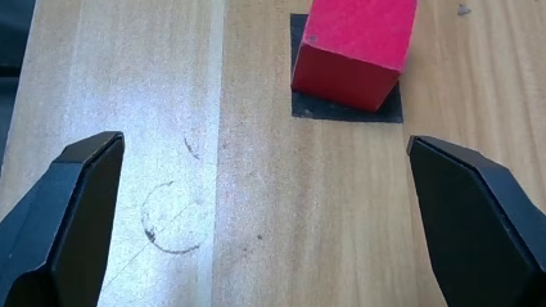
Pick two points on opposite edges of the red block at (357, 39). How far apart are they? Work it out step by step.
Actual span ≈ 4.0 cm
Opposite edges: (306, 26), (406, 52)
Span in the image = sqrt((406 - 306)^2 + (52 - 26)^2) = 103 px
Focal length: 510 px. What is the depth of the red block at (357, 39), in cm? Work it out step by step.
Distance = focal length * actual span / span in the image = 510 * 4.0 / 103 = 19.8 cm
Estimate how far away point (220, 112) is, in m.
0.23
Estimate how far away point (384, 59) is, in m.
0.20
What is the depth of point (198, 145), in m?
0.22
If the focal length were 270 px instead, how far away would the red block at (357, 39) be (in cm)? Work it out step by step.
Distance = focal length * actual span / span in the image = 270 * 4.0 / 103 = 10.5 cm
